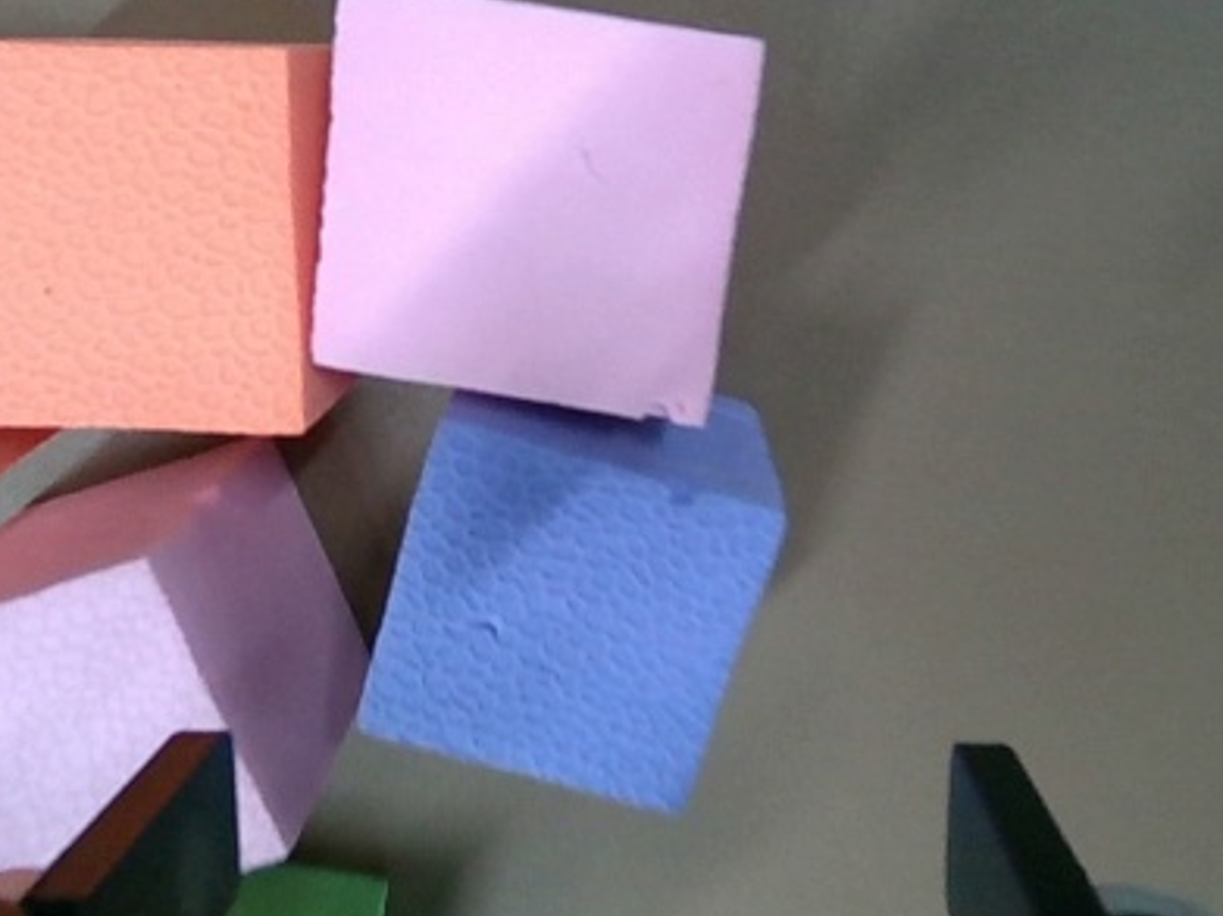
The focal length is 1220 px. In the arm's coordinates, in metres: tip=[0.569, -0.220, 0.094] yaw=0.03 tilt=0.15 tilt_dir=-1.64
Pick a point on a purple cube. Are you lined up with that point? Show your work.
Purple cube: pixel (573, 601)
Where the gripper would land: (611, 658)
Offset right in the image ≈ -0.007 m
Offset up in the image ≈ 0.011 m
Image right, in the arm's axes = (cos(yaw), sin(yaw)) = (cos(0.03), sin(0.03)) = (1.000, 0.030)
Image up, in the arm's axes = (-sin(yaw), cos(yaw)) = (-0.030, 1.000)
Move = offset right · image right + offset up · image up = -0.007 · (1.000, 0.030) + 0.011 · (-0.030, 1.000) = (-0.007, 0.011) m
Target = tip + move = (0.569, -0.220) + (-0.007, 0.011) = (0.562, -0.209) m
Length of the move = √((-0.007)² + 0.011²) = 0.013 m
Lined up (within 0.02 m)? 0.013 < 0.02, so yes
